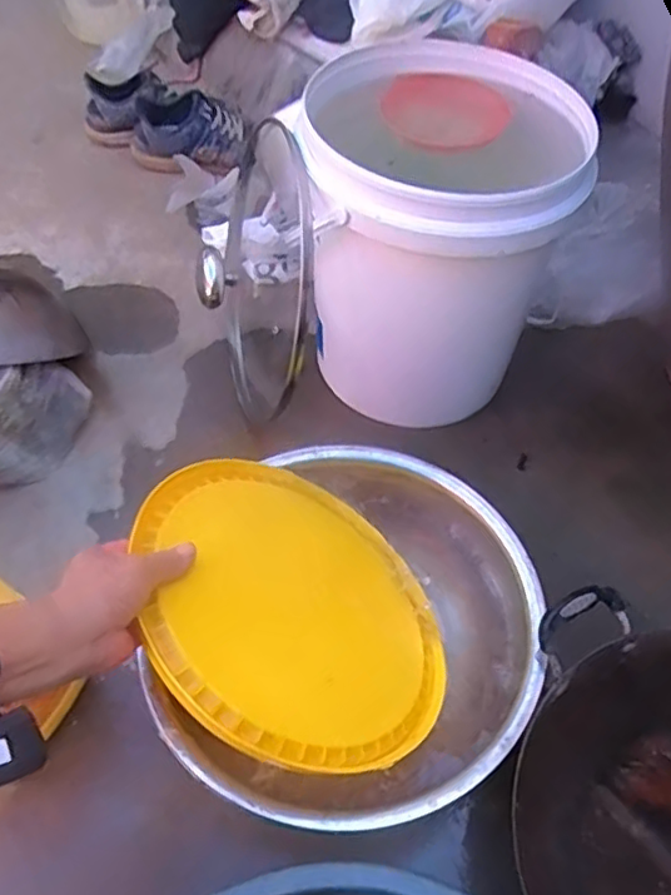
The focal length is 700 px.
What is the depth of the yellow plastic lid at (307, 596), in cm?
61.0
